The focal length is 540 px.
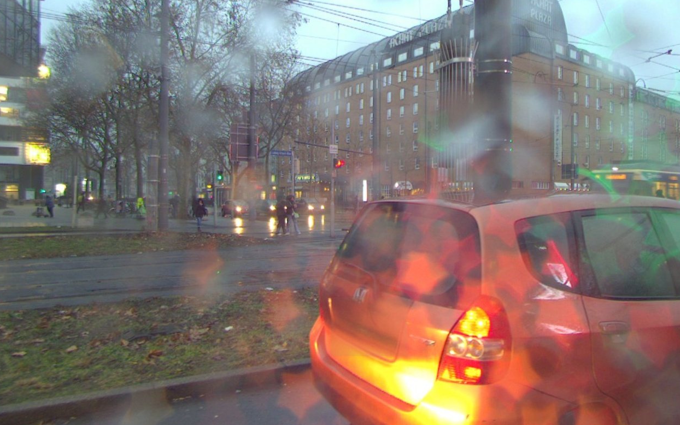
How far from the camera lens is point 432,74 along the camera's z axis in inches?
253

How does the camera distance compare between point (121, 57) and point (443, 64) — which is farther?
point (121, 57)

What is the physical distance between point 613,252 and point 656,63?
9731 millimetres

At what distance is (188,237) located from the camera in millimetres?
17872

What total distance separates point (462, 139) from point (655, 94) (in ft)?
24.2

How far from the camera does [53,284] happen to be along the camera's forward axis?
900cm

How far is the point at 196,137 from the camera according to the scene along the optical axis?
34.9 m

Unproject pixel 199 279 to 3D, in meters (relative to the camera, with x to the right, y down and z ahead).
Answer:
(-2.61, 1.19, 10.05)

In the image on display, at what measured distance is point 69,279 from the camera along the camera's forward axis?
9470 millimetres

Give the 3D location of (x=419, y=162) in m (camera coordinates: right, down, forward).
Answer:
(0.95, -0.58, 6.41)

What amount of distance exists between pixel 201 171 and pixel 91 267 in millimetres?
29094

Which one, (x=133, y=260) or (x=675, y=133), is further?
(x=133, y=260)

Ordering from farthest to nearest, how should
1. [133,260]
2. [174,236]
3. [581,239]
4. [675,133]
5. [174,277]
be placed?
[174,236], [133,260], [675,133], [174,277], [581,239]

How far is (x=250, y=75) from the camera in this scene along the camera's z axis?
3800 cm

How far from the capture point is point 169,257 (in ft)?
43.5

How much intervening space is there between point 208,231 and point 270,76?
78.9ft

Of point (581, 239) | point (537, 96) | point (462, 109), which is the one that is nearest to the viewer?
point (581, 239)

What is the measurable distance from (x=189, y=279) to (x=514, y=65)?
6.64m

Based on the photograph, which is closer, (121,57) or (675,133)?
(675,133)

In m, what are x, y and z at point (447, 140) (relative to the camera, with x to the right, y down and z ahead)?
(1.26, -0.81, 6.31)

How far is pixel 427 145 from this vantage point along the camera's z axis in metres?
6.37

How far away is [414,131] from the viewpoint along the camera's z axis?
250 inches

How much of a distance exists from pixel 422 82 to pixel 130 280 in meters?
6.10
